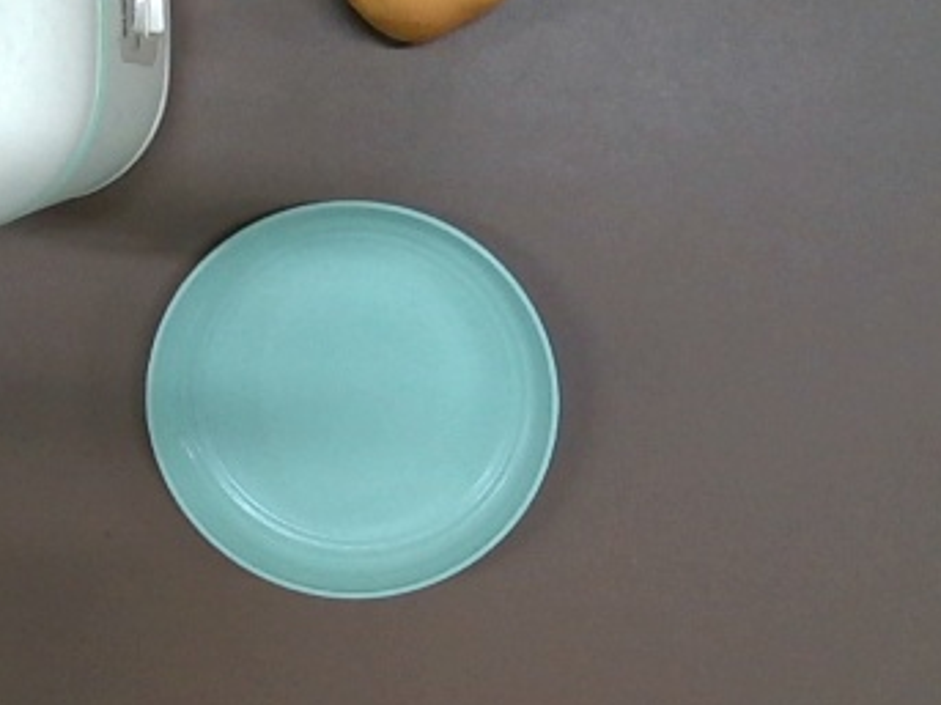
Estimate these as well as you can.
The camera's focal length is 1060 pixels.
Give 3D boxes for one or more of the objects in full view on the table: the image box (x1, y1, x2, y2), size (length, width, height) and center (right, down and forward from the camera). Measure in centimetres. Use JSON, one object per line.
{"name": "turquoise plate", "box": [145, 200, 560, 598], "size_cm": [19.3, 19.1, 1.8], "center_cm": [-5.8, 2.5, 51.8]}

